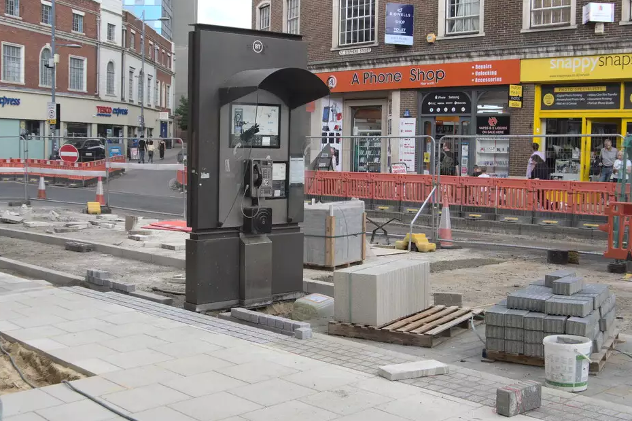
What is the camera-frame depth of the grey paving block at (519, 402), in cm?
558.2
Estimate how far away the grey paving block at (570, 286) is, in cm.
733.2
